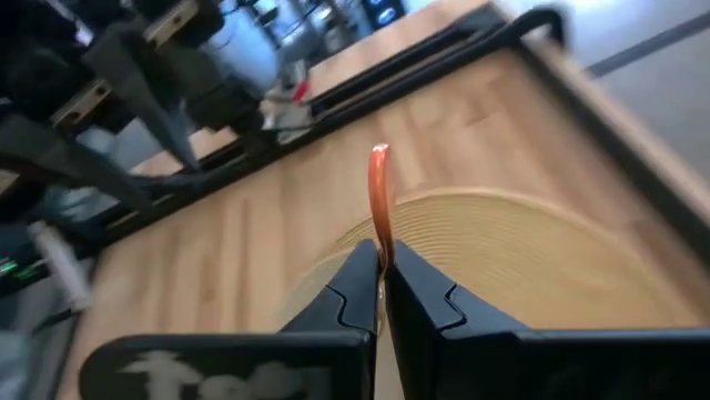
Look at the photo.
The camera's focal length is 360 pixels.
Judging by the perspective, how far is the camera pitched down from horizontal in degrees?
49
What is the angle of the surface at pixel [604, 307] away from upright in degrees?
87
